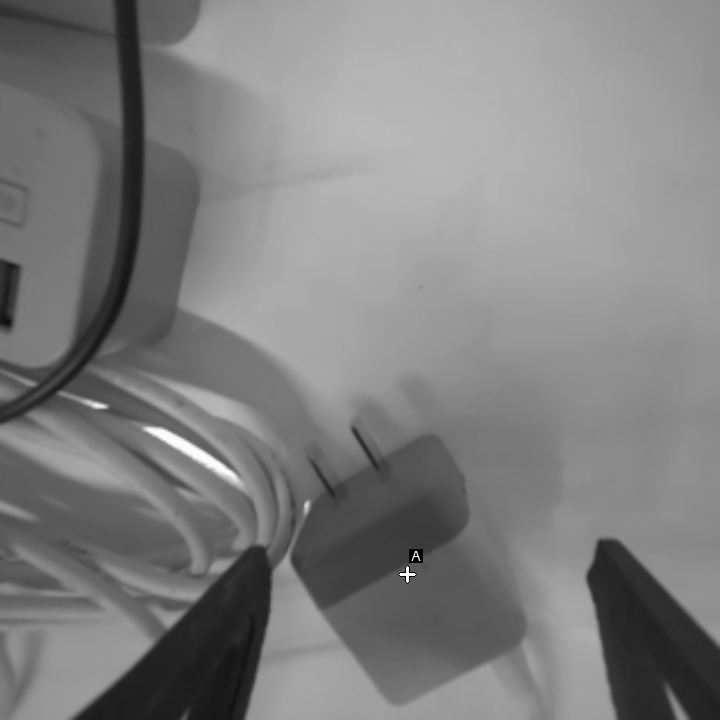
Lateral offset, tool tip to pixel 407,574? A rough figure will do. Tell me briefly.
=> 3 mm to the left to line up with pixel 407,574.
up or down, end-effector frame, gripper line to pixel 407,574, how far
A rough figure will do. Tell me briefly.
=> Target offset 12 mm up.
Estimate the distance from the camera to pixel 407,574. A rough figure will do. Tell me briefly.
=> About 83 mm.
